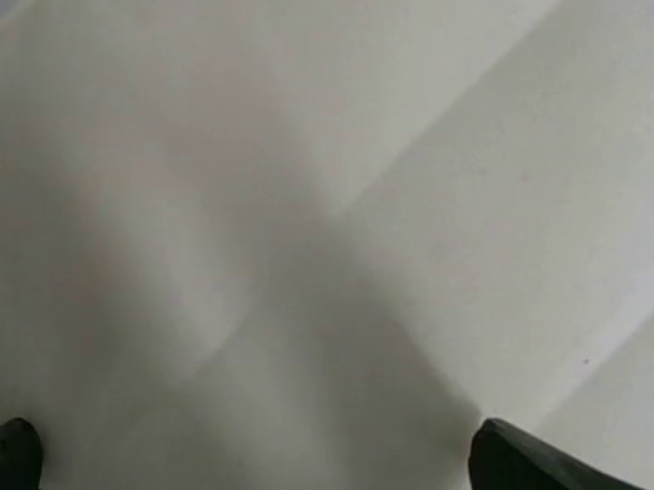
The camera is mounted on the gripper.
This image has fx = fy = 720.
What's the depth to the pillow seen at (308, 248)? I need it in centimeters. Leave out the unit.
15.7
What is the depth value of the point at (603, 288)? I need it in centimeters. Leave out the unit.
17.0
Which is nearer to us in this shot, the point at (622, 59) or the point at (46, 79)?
point at (46, 79)
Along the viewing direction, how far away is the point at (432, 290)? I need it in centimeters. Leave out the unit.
16.1
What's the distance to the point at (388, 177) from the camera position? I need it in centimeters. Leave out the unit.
16.0
